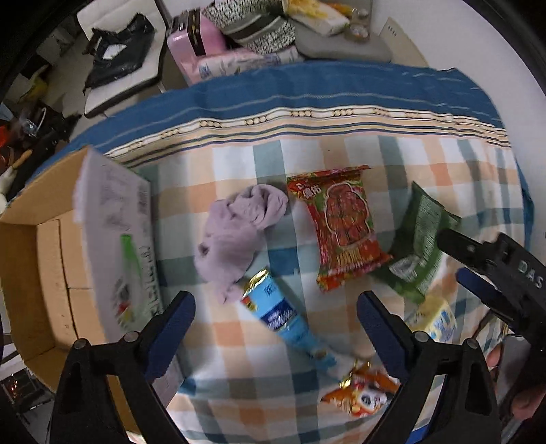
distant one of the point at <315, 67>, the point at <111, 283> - the point at <315, 67>
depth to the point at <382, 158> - 21.3 cm
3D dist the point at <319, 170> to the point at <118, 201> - 19.8 cm
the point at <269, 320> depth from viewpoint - 19.8 cm
